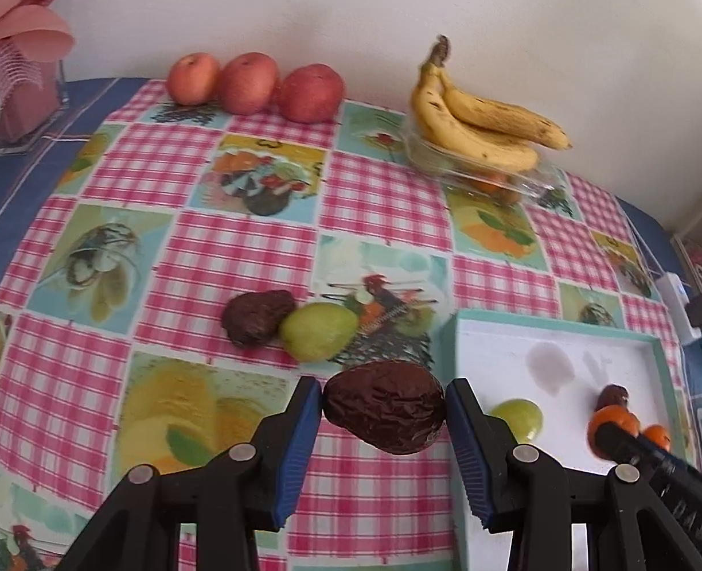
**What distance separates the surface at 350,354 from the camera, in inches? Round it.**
9 inches

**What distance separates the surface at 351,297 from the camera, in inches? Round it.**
10 inches

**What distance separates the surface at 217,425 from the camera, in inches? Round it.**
8 inches

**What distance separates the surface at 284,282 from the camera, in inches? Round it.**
10 inches

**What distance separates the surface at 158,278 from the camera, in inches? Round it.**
9 inches

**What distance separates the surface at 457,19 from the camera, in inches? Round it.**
13 inches

